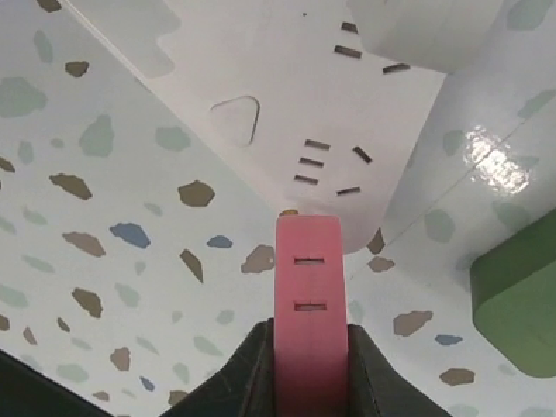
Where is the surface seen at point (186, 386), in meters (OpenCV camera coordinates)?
(-0.051, 0.099, 0.303)

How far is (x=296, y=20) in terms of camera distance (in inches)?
5.89

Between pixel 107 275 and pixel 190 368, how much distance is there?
2.65 inches

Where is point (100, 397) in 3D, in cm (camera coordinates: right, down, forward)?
(-10.6, 11.3, 32.8)

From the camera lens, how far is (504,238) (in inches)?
8.13

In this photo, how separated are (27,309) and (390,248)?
20.0 centimetres

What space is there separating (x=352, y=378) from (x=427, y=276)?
0.129 m

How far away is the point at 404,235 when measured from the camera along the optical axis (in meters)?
0.218

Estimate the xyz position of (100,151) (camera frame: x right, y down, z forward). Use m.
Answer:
(-0.072, -0.023, 0.234)

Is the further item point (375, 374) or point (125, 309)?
point (125, 309)

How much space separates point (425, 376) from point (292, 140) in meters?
0.147

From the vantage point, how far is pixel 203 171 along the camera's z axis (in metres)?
0.226

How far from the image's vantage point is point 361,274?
232 mm

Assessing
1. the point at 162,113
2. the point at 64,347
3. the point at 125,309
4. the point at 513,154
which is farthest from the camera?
the point at 64,347

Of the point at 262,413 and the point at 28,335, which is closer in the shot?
the point at 262,413

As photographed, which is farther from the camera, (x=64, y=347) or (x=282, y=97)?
(x=64, y=347)

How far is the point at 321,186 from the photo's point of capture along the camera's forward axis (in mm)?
178

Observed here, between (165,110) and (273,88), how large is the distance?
69 millimetres

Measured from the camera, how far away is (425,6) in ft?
0.294

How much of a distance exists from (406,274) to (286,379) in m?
0.124

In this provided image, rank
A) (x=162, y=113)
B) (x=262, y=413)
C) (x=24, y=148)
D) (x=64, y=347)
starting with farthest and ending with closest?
(x=64, y=347) → (x=24, y=148) → (x=162, y=113) → (x=262, y=413)

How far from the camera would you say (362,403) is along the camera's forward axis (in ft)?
0.291

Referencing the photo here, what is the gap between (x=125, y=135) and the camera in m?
0.227
